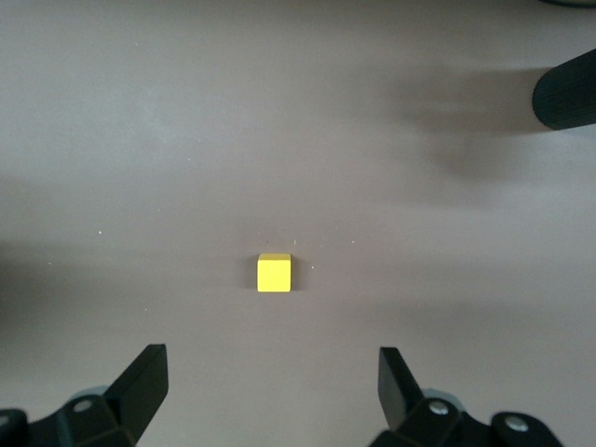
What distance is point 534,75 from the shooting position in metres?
0.55

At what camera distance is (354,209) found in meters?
0.58

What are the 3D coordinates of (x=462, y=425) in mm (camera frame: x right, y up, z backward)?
(46, -56, -101)

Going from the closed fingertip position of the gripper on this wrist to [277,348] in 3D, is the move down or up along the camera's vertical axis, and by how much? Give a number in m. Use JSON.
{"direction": "down", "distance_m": 0.151}

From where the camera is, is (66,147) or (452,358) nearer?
(66,147)

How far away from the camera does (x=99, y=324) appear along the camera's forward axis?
0.61 m

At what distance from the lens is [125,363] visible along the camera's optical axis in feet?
2.03

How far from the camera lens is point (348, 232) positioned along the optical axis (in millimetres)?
584

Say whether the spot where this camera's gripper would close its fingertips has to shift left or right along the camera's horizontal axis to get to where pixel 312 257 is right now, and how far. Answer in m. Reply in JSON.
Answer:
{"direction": "right", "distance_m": 0.031}

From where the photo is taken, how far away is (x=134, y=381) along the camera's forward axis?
12.1 centimetres

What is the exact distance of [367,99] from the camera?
0.56 m

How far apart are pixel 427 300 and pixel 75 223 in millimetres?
595

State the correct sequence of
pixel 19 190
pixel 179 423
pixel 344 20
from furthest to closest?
1. pixel 179 423
2. pixel 19 190
3. pixel 344 20

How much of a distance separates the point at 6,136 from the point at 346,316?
0.62 m

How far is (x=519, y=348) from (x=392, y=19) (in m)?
0.57

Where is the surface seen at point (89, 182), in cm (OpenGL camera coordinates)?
(-34.0, 6.9, -57.8)

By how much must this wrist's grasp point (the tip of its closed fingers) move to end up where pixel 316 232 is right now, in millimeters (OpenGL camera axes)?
(36, 48, -421)

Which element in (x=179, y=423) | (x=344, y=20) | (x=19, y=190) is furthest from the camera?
(x=179, y=423)

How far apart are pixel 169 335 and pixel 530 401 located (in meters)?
0.63

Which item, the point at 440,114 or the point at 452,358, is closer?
the point at 440,114

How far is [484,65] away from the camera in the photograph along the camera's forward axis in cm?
54.7

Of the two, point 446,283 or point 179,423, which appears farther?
point 179,423

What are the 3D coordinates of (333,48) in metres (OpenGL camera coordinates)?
(0.051, 0.269, -0.547)

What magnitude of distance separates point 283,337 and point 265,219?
8.00 inches

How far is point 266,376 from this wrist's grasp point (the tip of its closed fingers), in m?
0.50

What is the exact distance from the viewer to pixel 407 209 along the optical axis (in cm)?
57.8

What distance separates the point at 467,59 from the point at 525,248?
314mm
